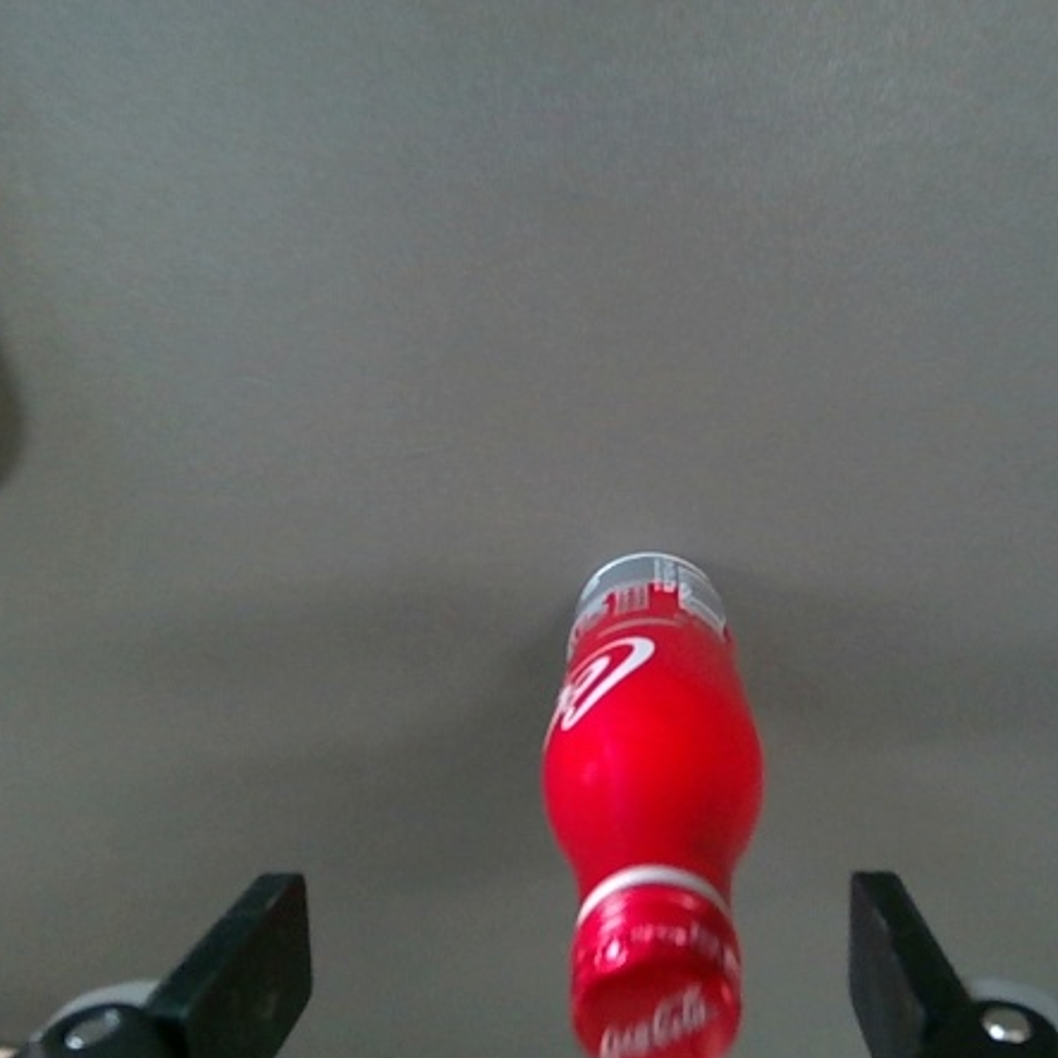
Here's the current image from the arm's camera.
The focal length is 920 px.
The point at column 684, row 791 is 13.0 cm above the table.
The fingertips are 15.1 cm off the table.
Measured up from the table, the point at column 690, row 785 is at 12.8 cm.
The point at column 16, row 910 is 0.0 cm above the table.
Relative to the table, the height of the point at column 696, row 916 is 16.1 cm.
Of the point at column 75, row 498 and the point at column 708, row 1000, the point at column 75, row 498 is lower.
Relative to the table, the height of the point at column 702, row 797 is 12.9 cm.
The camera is 28.5 cm above the table.
